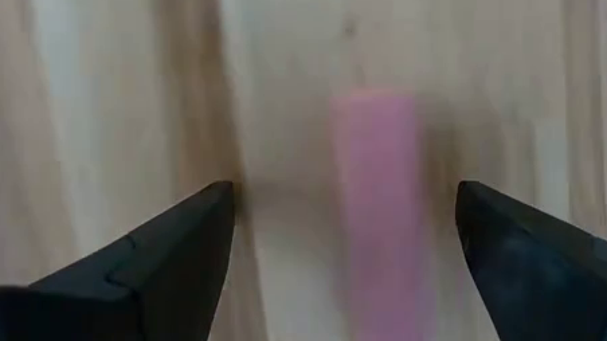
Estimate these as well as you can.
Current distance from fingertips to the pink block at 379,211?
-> 0.010 m.
